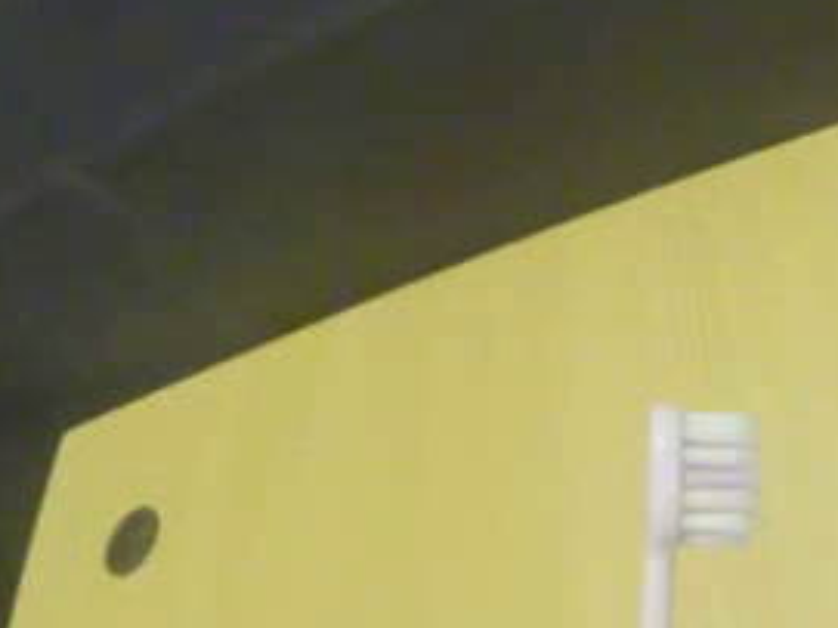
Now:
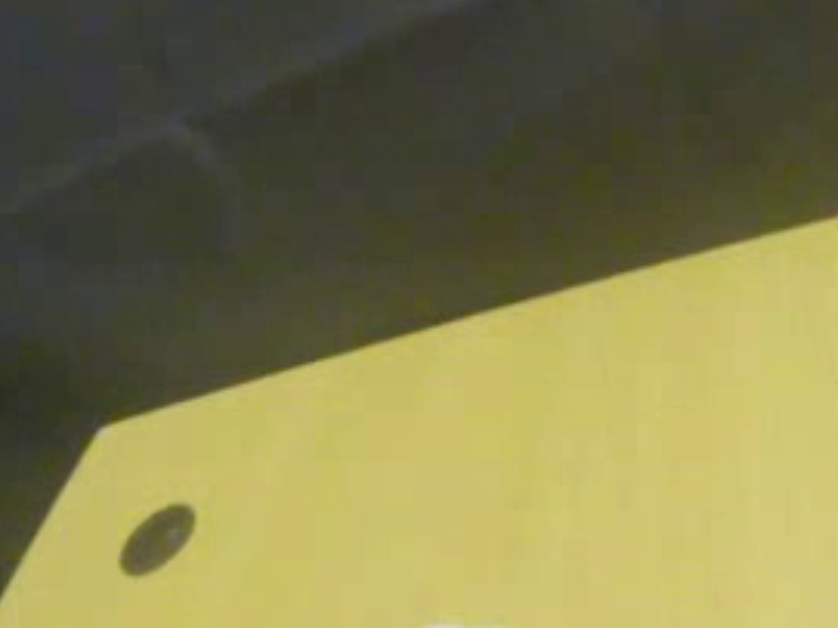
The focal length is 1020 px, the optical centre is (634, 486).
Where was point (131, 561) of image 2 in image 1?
[114, 562]
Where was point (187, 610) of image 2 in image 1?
[170, 606]
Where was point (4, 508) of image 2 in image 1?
out of view
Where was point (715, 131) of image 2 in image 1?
[544, 123]
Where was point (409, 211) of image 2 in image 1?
[290, 217]
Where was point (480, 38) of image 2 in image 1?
[318, 69]
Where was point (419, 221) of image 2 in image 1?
[300, 224]
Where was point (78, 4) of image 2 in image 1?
out of view
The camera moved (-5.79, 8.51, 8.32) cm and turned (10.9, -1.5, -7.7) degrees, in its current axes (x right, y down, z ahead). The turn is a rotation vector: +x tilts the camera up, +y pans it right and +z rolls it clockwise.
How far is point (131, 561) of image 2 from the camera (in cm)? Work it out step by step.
In image 1: (114, 562)
Lens distortion: too large to triangulate
Depth ≈ 54.8 cm
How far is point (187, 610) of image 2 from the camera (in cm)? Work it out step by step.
In image 1: (170, 606)
Lens distortion: too large to triangulate
Depth ≈ 49.1 cm
